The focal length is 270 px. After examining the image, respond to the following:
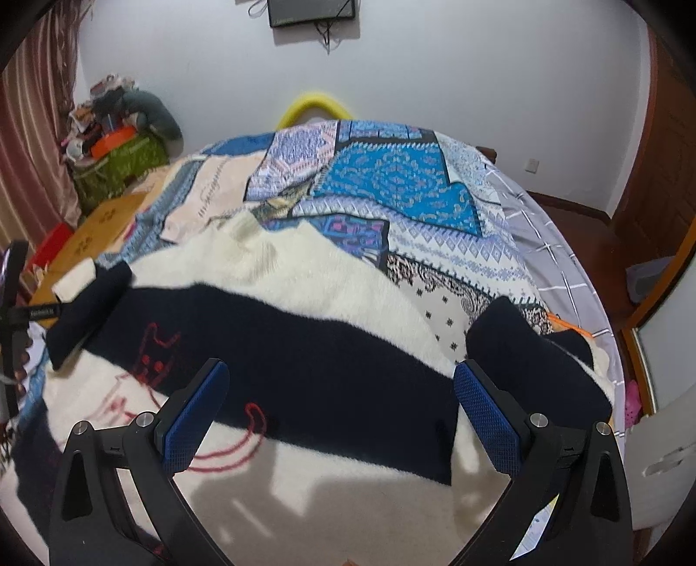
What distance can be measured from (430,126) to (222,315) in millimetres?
1424

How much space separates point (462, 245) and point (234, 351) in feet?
0.98

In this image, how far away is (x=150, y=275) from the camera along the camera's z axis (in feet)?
0.81

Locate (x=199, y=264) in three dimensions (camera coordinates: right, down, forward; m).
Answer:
(-0.133, -0.024, 0.229)

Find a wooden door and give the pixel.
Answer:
(666, 152)

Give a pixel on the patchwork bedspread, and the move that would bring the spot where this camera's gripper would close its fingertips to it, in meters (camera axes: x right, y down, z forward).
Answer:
[391,196], offset (0.078, -0.177, 0.256)

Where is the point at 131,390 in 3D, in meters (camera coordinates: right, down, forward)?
(-0.165, 0.080, 0.154)

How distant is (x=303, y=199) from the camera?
355 millimetres

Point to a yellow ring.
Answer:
(317, 104)

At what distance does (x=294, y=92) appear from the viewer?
3.581 feet

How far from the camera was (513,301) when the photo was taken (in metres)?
0.28

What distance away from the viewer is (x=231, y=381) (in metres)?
0.17

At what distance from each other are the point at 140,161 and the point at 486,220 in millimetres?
1692

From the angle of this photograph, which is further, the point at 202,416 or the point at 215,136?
the point at 215,136

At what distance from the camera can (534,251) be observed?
35.2 cm

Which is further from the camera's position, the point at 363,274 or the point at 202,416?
the point at 363,274

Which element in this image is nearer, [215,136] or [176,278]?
[176,278]

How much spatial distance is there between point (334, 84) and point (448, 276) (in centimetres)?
128.3

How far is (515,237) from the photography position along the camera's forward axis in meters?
0.37

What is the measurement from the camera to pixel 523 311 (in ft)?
0.87
